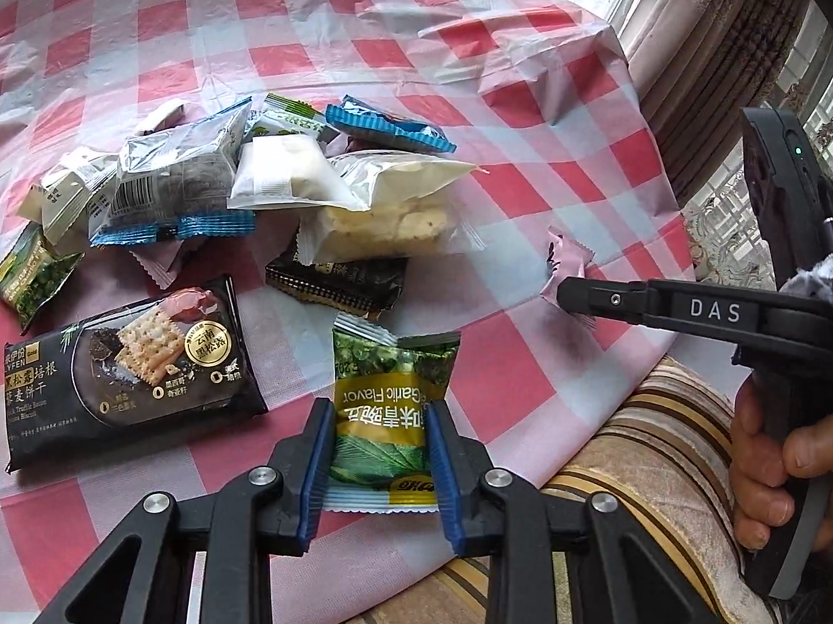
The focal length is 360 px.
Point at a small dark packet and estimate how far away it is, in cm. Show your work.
Position in the image: (338, 280)
Edge pixels: (266, 272), (401, 291)
Apparent span = √((401 − 266)² + (291 − 272)²) = 136 px
Actual span ≈ 6.3 cm
Depth = focal length × actual span / apparent span = 360 × 6.3 / 136 = 16.7 cm
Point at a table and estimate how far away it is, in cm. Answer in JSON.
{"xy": [502, 367], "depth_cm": 17.3}
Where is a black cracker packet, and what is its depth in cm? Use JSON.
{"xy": [134, 367], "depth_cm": 11.5}
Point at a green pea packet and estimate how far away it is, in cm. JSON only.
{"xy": [390, 409], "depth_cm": 11.2}
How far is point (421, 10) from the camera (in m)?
0.329
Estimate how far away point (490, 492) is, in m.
0.072
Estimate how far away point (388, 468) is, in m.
0.102
